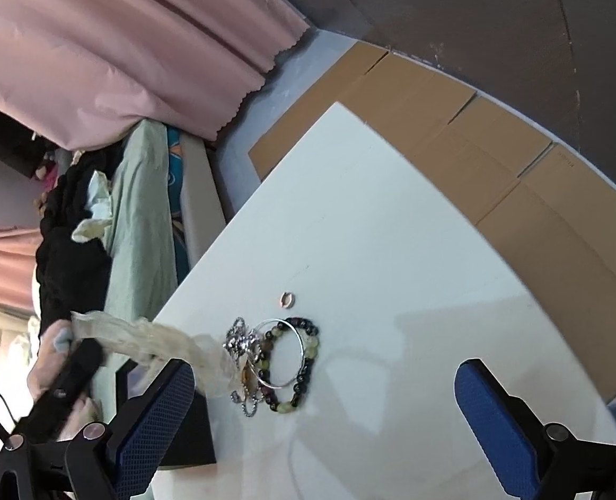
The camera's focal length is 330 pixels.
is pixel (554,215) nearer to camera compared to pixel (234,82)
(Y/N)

Y.

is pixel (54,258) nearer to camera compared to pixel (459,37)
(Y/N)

N.

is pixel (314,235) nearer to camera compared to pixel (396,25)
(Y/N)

Y.

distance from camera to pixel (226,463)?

22.5cm.

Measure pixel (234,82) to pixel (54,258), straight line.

106.7cm.

